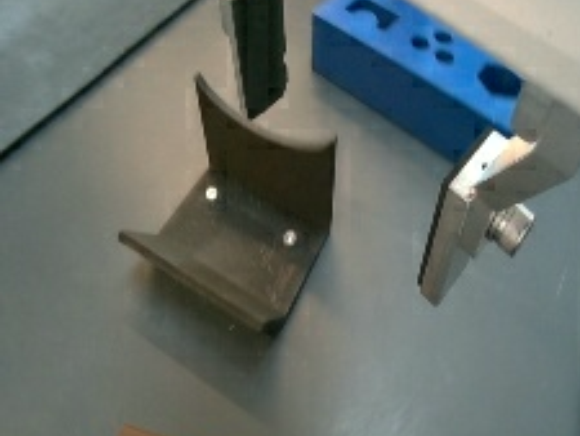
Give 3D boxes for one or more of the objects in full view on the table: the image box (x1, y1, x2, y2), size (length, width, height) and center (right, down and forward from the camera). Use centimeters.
1. black curved bracket: [119, 75, 335, 333], [11.9, 10.5, 6.3], [-4.2, 0.8, 30.3] cm

